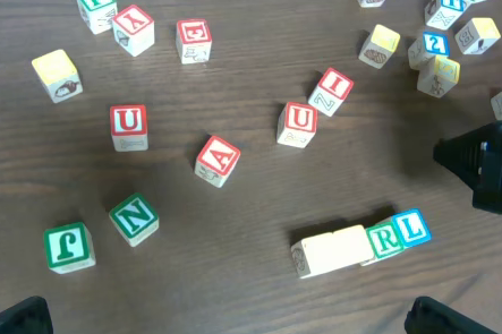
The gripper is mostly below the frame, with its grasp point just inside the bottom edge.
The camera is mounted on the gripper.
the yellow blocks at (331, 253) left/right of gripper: Right
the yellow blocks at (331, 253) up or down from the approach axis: Down
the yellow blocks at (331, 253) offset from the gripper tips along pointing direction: 17.9cm
